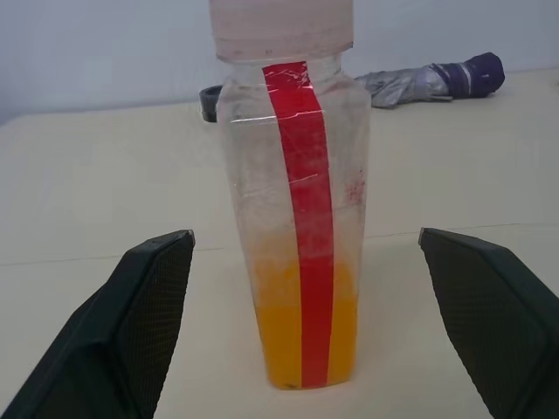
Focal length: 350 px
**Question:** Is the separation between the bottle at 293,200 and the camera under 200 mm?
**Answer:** yes

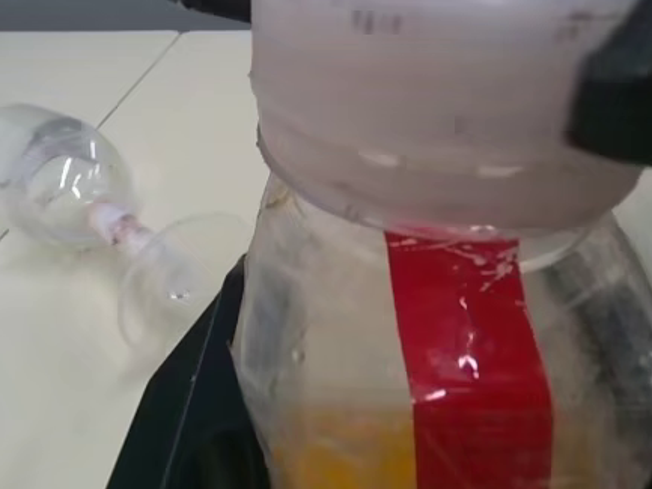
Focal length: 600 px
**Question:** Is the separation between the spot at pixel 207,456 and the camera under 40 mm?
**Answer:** no

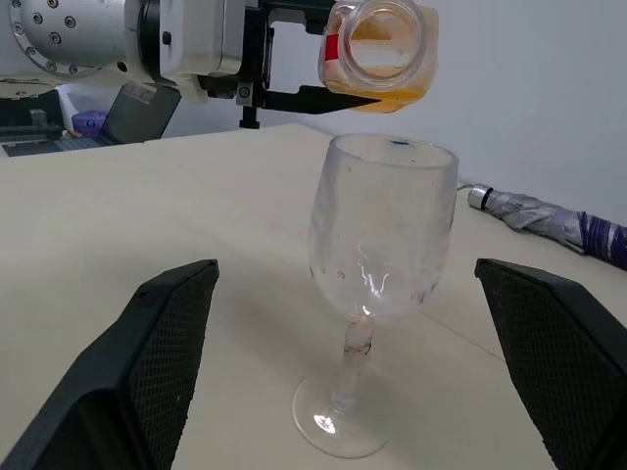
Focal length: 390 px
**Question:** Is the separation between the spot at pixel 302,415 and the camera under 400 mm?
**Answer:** yes

